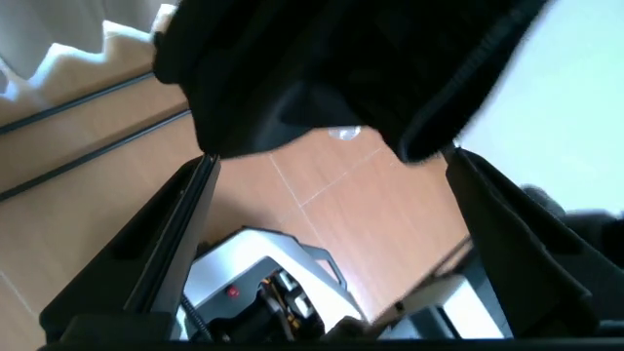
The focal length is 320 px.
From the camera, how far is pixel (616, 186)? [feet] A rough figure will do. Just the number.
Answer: 4
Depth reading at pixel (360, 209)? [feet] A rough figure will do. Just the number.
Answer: 5
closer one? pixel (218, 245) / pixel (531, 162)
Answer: pixel (218, 245)
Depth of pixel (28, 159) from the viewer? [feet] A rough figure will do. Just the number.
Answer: 3
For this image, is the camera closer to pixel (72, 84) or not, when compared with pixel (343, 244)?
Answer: Yep
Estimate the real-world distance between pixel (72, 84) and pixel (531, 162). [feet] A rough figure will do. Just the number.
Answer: 6
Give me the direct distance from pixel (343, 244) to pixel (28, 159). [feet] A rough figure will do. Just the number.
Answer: 4
